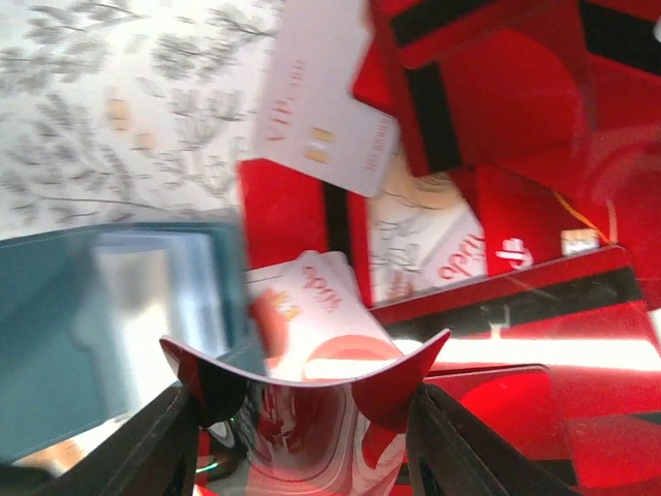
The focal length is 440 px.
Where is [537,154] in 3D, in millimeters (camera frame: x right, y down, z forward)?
(61, -28, 136)

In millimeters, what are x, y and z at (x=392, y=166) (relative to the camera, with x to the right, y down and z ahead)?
(21, -28, 155)

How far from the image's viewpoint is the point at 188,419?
0.086m

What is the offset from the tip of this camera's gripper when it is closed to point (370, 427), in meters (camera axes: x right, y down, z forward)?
(0.014, 0.005, 0.004)

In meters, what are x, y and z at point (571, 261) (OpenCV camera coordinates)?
(0.073, 0.004, 0.140)

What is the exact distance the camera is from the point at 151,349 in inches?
8.29

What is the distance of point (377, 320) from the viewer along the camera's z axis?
0.170 meters

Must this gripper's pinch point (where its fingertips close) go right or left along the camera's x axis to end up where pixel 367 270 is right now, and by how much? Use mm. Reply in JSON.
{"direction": "right", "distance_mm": 18}

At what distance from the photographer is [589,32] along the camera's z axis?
0.125 m

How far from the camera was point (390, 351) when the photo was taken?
0.169 m

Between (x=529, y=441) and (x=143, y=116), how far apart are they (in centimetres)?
20.0

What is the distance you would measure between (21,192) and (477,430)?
26.1 cm

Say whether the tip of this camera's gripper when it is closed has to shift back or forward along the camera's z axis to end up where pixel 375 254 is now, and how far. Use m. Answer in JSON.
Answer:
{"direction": "forward", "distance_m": 0.070}

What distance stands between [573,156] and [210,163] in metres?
0.131

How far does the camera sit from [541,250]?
0.468ft

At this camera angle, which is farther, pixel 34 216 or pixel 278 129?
pixel 34 216

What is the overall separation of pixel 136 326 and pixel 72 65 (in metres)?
0.126

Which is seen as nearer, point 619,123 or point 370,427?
point 370,427

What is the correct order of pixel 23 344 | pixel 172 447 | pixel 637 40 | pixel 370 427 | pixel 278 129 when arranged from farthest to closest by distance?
pixel 23 344 > pixel 278 129 > pixel 637 40 > pixel 370 427 > pixel 172 447

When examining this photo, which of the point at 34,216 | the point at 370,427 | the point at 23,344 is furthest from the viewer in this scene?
the point at 34,216

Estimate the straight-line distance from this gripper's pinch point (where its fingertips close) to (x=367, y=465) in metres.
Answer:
0.024

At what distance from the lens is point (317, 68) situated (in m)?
0.156

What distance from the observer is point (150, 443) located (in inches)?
2.63

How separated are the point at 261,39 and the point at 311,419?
13.3cm

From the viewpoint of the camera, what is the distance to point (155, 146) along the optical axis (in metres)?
0.191

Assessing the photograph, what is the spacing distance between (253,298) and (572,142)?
0.128 metres

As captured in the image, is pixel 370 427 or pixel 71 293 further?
pixel 71 293
